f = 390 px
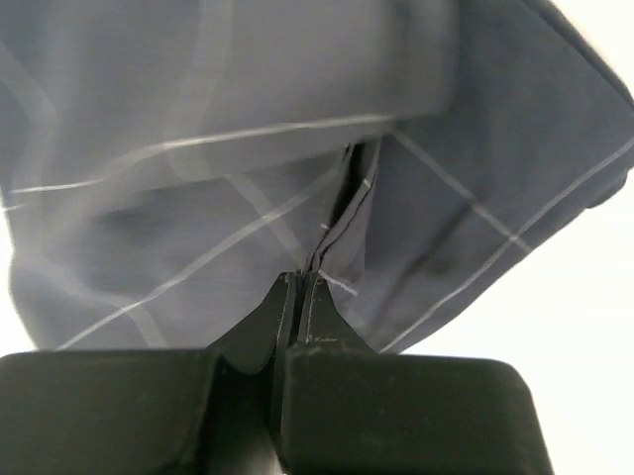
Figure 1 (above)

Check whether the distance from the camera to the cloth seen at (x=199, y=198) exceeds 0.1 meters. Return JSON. {"estimate": true}
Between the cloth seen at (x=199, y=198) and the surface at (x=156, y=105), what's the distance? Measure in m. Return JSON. {"estimate_m": 0.047}
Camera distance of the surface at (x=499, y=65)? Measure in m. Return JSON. {"estimate_m": 0.156}
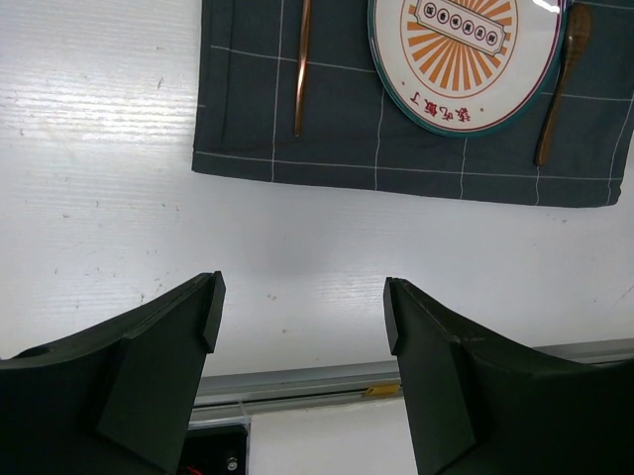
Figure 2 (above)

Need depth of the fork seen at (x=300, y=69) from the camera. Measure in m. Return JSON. {"estimate_m": 0.332}
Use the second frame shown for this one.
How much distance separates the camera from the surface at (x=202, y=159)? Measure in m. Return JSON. {"estimate_m": 0.321}
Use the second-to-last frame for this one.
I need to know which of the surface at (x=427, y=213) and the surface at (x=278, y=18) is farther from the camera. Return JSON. {"estimate": "surface at (x=427, y=213)"}
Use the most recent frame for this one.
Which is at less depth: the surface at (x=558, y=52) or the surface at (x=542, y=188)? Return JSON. {"estimate": "surface at (x=558, y=52)"}
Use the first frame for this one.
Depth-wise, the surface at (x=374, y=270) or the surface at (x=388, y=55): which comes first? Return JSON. {"estimate": "surface at (x=388, y=55)"}
